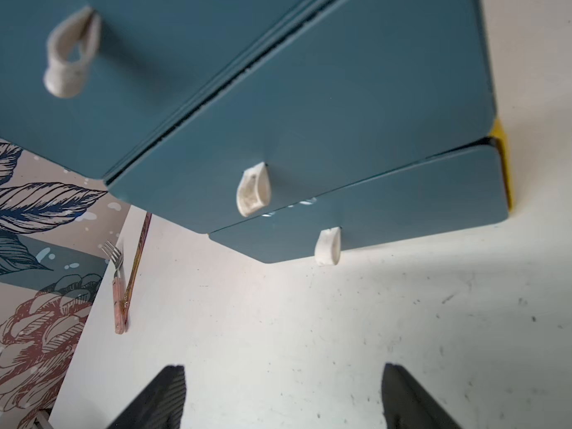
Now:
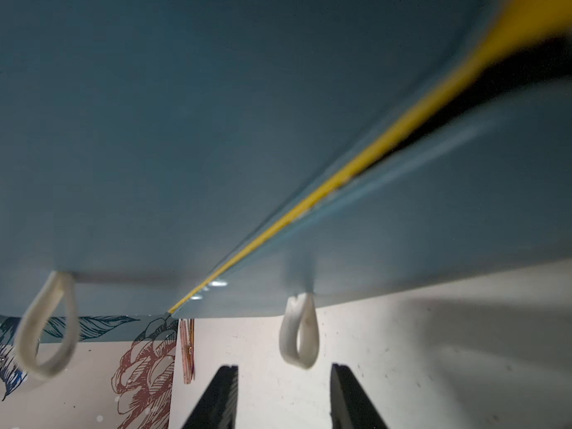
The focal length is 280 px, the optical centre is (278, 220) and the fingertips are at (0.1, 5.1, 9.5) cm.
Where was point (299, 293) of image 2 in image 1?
[333, 227]
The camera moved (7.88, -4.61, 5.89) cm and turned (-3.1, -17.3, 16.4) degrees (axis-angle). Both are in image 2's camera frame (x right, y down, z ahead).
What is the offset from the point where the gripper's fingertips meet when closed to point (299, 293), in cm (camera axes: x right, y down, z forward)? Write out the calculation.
Match in image 1: (333, 227)
Lens distortion: small
With the camera's turn undone = (333, 227) rotated by (3.1, 17.3, -16.4) degrees = (426, 181)
Parallax in x = 426 - 299 = 127 px
Pixels from centre = 426 - 278 = 148 px
Depth = (focal length × move right - pixels from centre × move ahead) / parallax = (280 × 7.88 - 148 × 5.89) / 127 = (2206.4 - 871.72) / 127 = 1334.68 / 127 = 10.5 cm
Right of the camera ≈ 0.8 cm
Down from the camera ≈ 2.6 cm
Offset = (right, down, depth) - fingertips = (0.8, 2.6, 10.5) - (0.1, 5.1, 9.5) = (0.7, -2.5, 1.0) cm
Between the fingers? no
